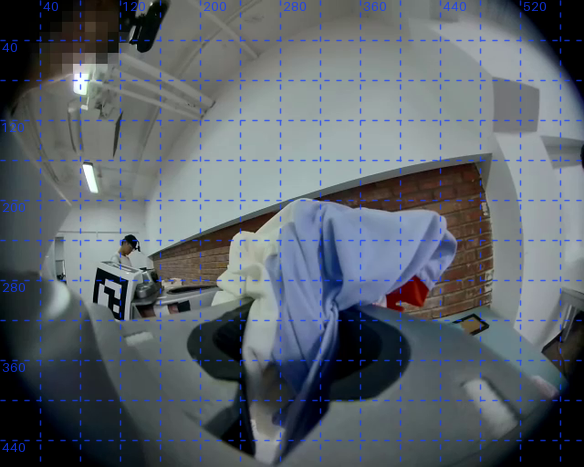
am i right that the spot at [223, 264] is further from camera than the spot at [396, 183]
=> Yep
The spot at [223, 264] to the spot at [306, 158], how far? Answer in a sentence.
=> From the spot at [223, 264] to the spot at [306, 158] it is 39.7 inches.
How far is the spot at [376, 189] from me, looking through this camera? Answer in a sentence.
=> Measured from the camera, the spot at [376, 189] is 22.1 inches away.
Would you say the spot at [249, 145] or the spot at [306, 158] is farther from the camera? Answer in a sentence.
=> Comparing how far the spot at [249, 145] and the spot at [306, 158] are from the camera, the farther is the spot at [249, 145].
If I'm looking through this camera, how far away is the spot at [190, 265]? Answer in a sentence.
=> From the look of it, the spot at [190, 265] is 54.8 inches from the camera.
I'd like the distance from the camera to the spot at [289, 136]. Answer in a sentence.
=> In this image, the depth of the spot at [289, 136] is roughly 24.0 inches.
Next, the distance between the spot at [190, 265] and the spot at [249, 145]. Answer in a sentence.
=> A string stretched from the spot at [190, 265] to the spot at [249, 145] would measure 59.1 inches.
